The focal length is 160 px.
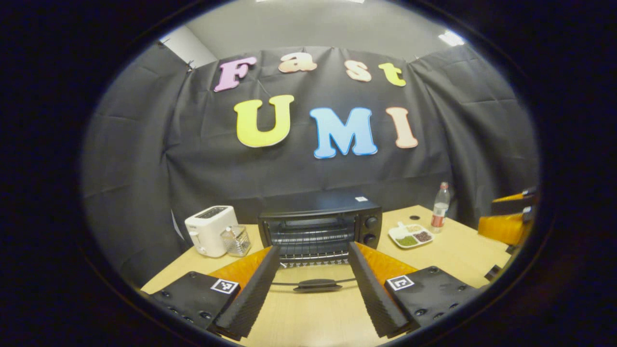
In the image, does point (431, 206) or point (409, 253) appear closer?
point (409, 253)

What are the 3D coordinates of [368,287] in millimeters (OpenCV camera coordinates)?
(39, 82, 69)

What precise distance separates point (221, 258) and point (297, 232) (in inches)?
13.09

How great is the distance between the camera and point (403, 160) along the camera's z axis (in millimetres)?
808

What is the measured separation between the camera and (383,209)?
81.1cm

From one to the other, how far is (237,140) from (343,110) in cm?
64.0

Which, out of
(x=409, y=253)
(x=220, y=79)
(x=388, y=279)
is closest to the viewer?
(x=388, y=279)

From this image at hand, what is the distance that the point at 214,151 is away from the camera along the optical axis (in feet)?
2.45

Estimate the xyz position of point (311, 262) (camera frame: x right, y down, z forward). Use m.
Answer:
(0.009, 0.317, 0.427)

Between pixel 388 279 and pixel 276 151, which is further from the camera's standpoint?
pixel 276 151

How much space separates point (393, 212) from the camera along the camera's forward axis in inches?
29.55

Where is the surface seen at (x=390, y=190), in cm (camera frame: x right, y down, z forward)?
(48.3, 8.9, 81.0)

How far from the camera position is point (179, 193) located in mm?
706

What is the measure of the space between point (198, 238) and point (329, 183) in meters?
0.69

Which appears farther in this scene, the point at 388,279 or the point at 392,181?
the point at 392,181

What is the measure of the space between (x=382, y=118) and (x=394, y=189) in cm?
49.5

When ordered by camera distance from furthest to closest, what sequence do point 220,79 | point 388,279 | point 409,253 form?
point 220,79 → point 409,253 → point 388,279

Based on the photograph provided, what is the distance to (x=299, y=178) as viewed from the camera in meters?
0.81

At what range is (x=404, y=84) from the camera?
81.0cm

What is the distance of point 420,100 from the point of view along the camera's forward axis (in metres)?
0.80

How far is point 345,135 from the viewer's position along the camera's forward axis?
2.666ft

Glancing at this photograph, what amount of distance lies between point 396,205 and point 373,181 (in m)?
0.23

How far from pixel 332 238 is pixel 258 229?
0.41 m
